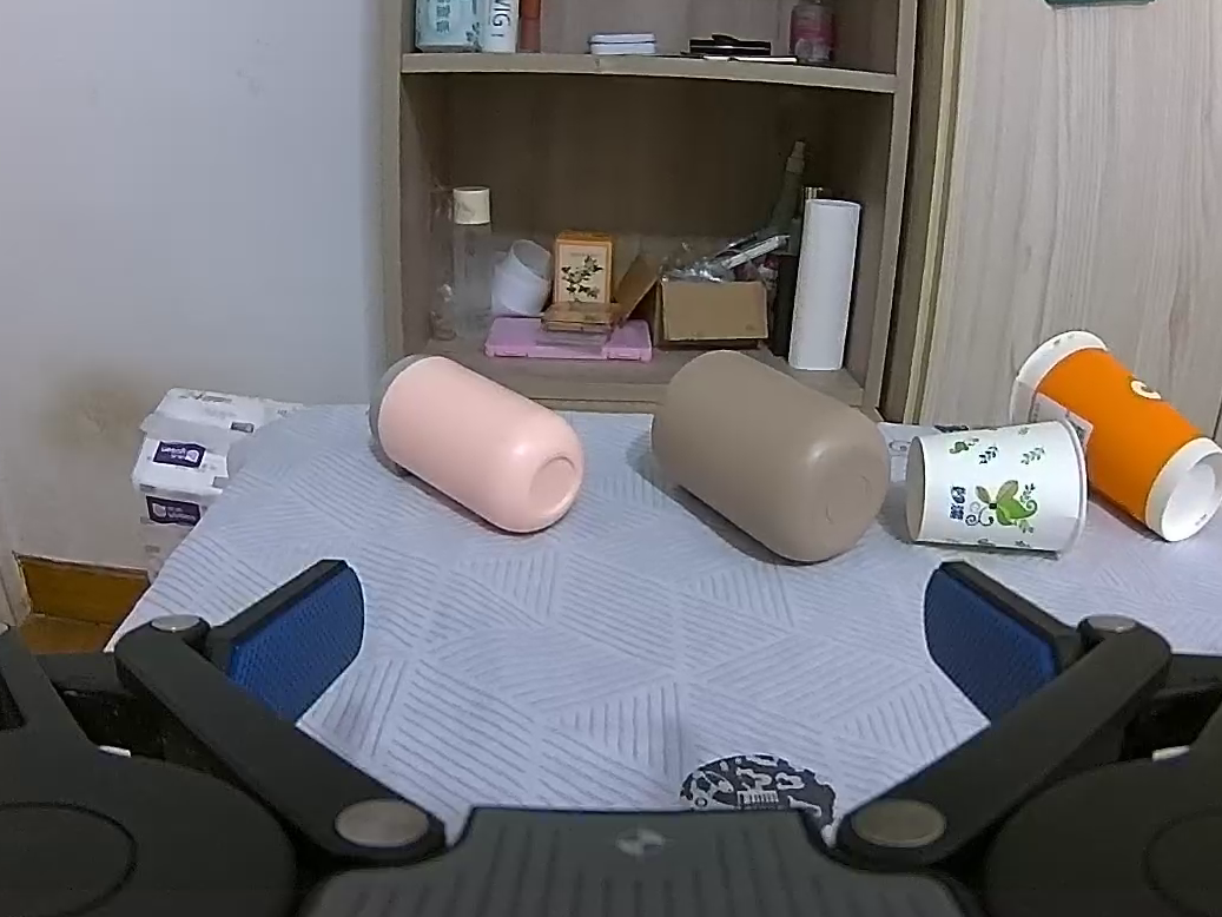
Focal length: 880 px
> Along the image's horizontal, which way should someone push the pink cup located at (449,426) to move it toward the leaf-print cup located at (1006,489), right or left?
right
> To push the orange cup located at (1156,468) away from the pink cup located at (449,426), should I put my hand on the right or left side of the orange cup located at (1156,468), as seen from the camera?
left
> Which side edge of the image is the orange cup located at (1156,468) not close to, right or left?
left
